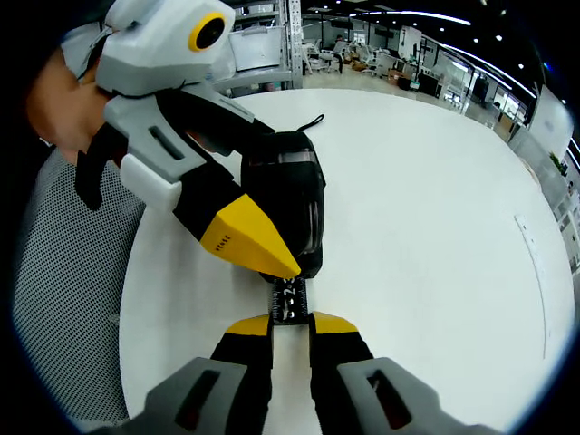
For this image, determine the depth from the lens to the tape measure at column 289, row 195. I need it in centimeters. 9.1 centimeters.
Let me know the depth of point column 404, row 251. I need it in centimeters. 14.8 centimeters.
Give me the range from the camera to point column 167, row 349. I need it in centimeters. 10.6 centimeters.
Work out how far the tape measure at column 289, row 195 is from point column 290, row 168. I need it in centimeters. 1.4 centimeters.
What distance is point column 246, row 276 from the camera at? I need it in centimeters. 14.3 centimeters.
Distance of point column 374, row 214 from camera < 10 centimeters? No.
